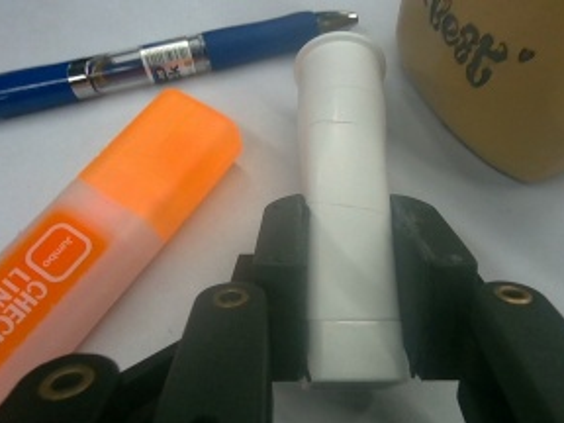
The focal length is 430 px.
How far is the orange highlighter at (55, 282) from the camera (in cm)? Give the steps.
True size ~ 2.5 cm
Edge pixels: (14, 241), (94, 322)
Size in the image = sqrt((94 - 14)**2 + (322 - 241)**2) = 114 px
Depth = focal length * true size / size in the image = 430 * 2.5 / 114 = 9.4 cm
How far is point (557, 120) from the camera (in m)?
0.100
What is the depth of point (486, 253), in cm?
11.4
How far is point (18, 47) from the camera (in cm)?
14.7
